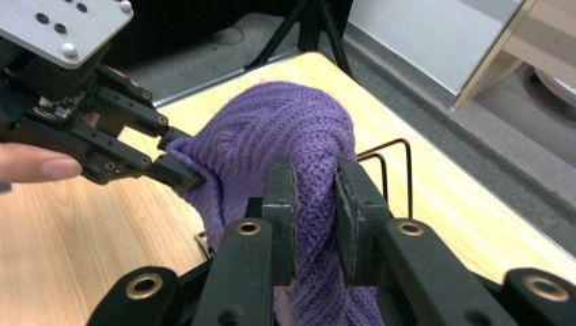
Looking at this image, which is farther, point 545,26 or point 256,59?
point 256,59

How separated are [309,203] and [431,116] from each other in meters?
1.42

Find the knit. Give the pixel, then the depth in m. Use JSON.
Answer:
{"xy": [315, 197], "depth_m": 0.094}

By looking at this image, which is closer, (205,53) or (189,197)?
(189,197)

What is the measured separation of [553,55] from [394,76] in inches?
23.98

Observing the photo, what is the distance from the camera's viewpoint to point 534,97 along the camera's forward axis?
1.45 m

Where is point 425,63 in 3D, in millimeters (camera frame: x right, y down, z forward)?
(649, -467, 1379)

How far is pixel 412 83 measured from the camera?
1.45 m

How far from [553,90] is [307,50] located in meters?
1.18

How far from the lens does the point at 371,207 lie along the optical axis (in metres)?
0.07

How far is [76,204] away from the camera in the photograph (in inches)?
14.12

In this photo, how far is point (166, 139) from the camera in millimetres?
228

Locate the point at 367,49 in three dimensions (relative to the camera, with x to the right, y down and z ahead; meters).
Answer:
(0.432, -0.612, 1.593)

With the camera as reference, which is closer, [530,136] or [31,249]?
[31,249]

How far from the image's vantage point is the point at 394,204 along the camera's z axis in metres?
0.39

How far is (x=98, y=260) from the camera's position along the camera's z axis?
1.055ft

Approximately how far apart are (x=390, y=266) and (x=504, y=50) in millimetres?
1450

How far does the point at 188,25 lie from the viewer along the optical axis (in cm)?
143.7
